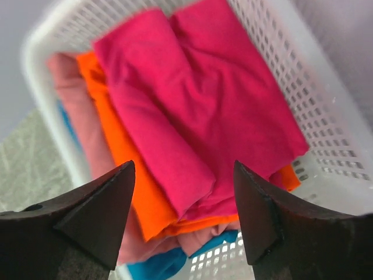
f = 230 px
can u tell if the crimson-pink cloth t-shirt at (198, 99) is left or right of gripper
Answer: Hmm, right.
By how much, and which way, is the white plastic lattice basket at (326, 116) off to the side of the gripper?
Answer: Close to 11.5 centimeters right.
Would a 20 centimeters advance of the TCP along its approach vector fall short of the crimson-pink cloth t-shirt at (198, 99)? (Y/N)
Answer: N
